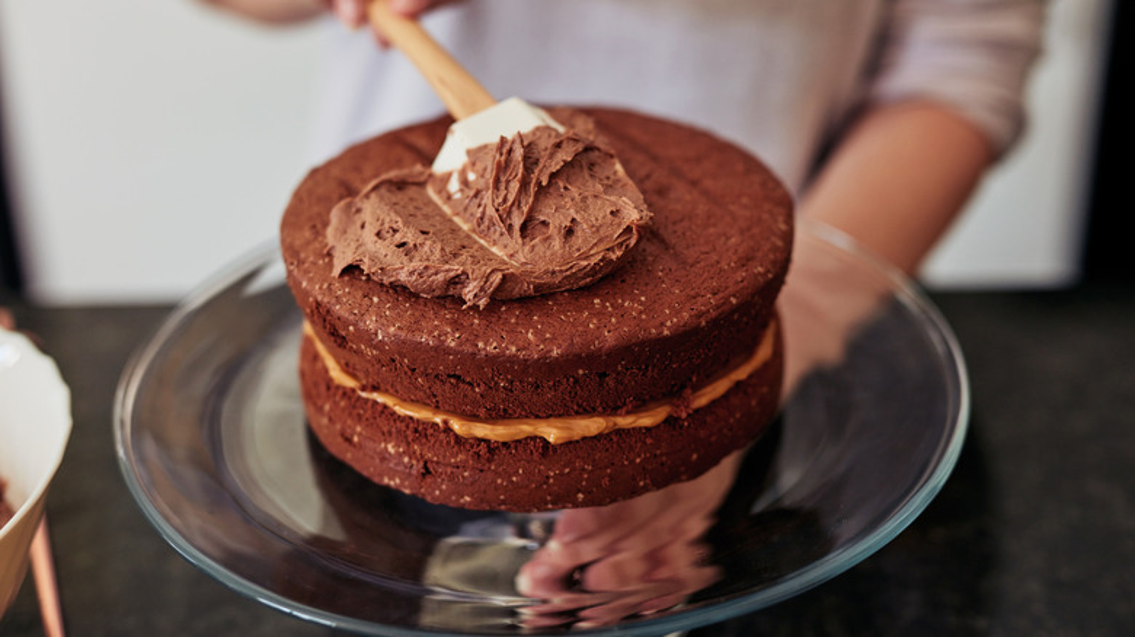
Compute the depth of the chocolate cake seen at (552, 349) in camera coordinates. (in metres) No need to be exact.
0.61 m

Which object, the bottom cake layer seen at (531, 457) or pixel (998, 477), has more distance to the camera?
Pixel (998, 477)

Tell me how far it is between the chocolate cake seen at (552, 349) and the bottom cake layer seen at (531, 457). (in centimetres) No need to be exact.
6 cm

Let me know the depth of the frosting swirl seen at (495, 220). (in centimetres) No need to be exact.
63 cm

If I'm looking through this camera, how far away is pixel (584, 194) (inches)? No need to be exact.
25 in

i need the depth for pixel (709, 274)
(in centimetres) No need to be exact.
64 cm

